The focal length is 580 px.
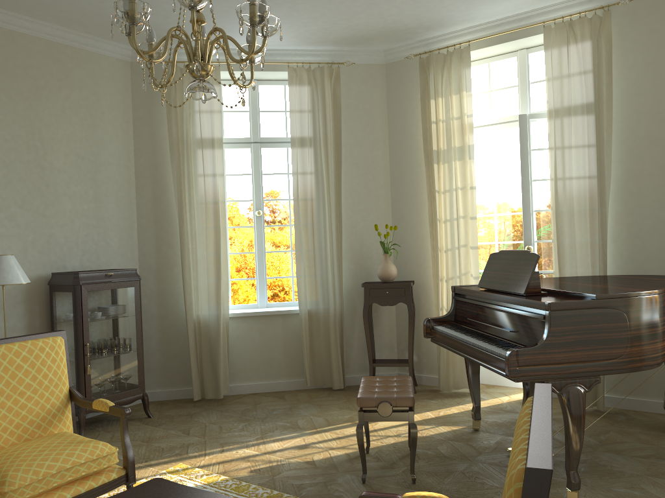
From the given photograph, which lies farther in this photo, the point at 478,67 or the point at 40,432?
the point at 478,67

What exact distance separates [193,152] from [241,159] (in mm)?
666

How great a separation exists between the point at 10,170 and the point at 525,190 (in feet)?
15.1

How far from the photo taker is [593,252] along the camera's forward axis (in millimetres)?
4978

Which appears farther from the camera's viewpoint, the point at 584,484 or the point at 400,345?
the point at 400,345

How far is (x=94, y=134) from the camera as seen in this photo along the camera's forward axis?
219 inches

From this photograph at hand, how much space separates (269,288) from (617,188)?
3615 mm

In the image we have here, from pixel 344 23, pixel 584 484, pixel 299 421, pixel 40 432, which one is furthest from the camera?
pixel 344 23

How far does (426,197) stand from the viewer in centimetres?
606

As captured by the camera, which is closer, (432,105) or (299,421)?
(299,421)

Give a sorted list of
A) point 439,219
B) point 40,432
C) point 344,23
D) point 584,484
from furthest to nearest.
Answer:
1. point 439,219
2. point 344,23
3. point 584,484
4. point 40,432

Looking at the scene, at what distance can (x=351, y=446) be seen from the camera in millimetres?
4335

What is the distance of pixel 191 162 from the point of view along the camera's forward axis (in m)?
5.86

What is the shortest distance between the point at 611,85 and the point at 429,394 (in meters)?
3.27

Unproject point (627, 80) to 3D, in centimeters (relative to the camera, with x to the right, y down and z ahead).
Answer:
(251, -144, 492)

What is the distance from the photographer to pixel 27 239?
501 cm

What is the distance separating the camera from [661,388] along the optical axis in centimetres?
483

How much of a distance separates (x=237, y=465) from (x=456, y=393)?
2528mm

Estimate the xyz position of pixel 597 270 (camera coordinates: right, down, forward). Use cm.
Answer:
(229, 19, 497)

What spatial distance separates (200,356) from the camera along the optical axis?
19.3 ft

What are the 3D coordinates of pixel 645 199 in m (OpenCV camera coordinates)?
(2.64, -0.42, 4.86)

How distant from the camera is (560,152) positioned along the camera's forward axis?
16.6 ft

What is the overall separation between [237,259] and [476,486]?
3.68 m
